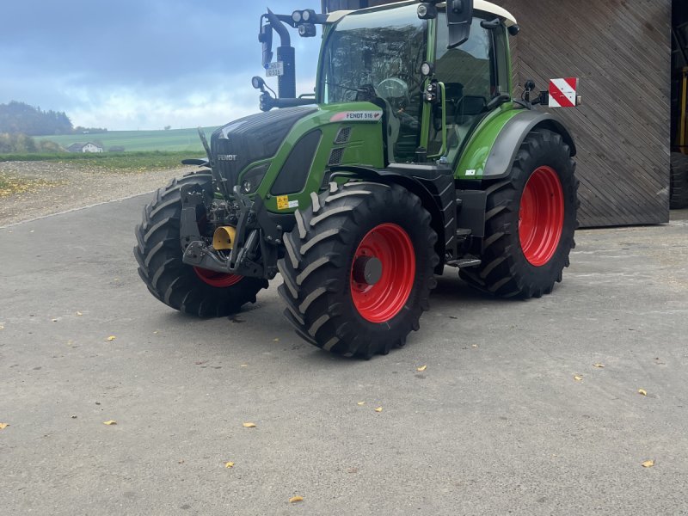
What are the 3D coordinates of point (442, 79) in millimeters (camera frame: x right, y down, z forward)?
(842, -1526, 6578)

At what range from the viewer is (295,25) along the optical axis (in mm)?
6965

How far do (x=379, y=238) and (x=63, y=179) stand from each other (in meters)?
16.9

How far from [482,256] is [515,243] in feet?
1.00

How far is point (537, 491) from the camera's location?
132 inches

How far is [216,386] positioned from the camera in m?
4.87

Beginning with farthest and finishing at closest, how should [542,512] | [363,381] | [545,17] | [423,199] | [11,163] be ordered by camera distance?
[11,163]
[545,17]
[423,199]
[363,381]
[542,512]

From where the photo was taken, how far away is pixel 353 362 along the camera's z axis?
17.4ft

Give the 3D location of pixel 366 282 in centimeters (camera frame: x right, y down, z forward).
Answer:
(16, 17, 547)

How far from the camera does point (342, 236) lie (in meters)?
5.05

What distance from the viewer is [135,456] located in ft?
12.5

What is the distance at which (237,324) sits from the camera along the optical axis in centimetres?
652

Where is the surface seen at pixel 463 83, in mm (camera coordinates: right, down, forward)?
(1071, -1554, 6867)

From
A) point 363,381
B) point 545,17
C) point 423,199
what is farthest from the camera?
point 545,17

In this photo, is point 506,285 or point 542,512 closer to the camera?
point 542,512

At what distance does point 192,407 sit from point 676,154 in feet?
40.1

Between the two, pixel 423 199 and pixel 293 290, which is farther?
pixel 423 199

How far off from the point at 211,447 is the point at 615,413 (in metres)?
2.18

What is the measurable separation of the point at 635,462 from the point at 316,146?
3.21m

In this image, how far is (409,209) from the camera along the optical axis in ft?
18.2

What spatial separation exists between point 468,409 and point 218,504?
1.61 meters

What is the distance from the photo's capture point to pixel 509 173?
21.9ft

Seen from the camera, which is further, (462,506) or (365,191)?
(365,191)
